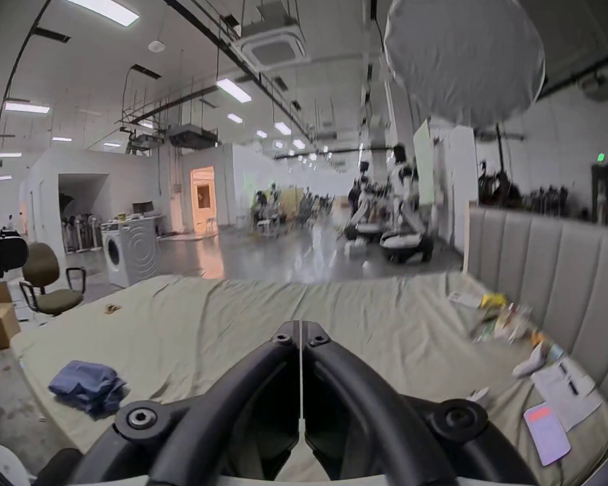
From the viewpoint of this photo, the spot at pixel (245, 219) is 7.56 m away.
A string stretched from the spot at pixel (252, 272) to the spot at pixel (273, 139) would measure 6.28 m.
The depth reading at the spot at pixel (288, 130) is 7.51 m.
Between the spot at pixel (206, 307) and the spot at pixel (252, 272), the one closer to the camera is the spot at pixel (206, 307).
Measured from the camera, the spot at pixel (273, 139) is 7.82 m away.
